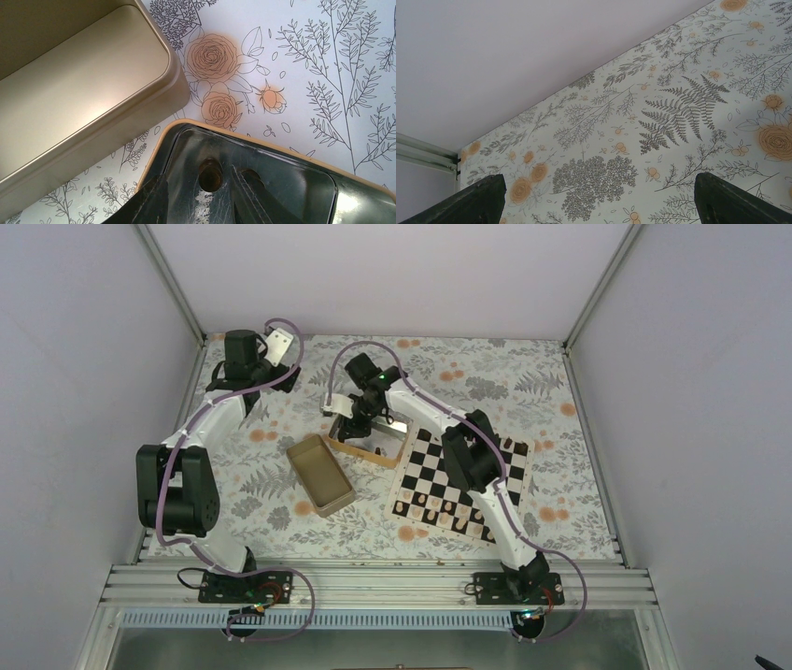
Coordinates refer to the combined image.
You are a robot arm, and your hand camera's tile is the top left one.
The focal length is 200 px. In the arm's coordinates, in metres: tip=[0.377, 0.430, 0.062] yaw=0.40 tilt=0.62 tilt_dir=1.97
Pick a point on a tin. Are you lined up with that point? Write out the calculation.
Tin: at (299, 173)
Going straight down, the gripper lands at: (203, 176)
Offset right in the image ~ 0.064 m
Offset up in the image ~ 0.000 m
Image right, in the arm's axes = (cos(yaw), sin(yaw)) = (cos(0.40), sin(0.40)) = (0.921, 0.389)
Image up, in the arm's axes = (-sin(yaw), cos(yaw)) = (-0.389, 0.921)
Move = offset right * image right + offset up * image up = 0.064 * (0.921, 0.389) + 0.000 * (-0.389, 0.921) = (0.059, 0.025) m
New position = tip + move = (0.377, 0.430) + (0.059, 0.025) = (0.436, 0.455) m
Distance to move = sqrt(0.059**2 + 0.025**2) = 0.064 m
Lined up (within 0.02 m)? 0.064 >= 0.02, so no
